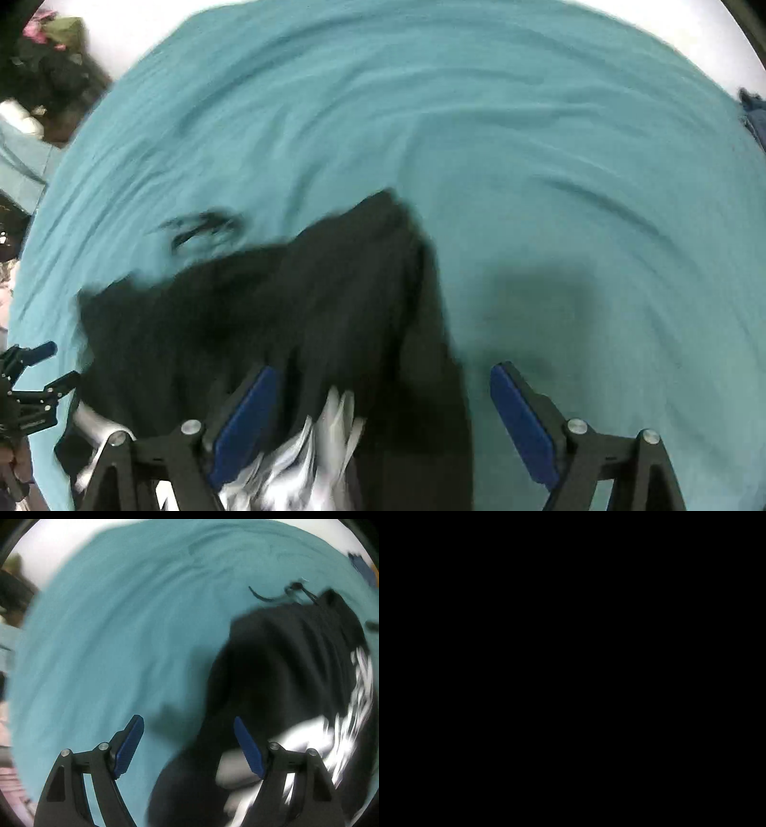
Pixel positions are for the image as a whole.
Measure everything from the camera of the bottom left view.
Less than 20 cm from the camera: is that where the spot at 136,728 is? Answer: Yes.
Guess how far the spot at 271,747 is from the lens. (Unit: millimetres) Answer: 68
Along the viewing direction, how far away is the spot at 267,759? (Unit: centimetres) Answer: 6.3
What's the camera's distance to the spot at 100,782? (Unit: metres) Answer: 0.042
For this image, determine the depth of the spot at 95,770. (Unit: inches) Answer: 1.9
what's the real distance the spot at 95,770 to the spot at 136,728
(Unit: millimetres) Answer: 45
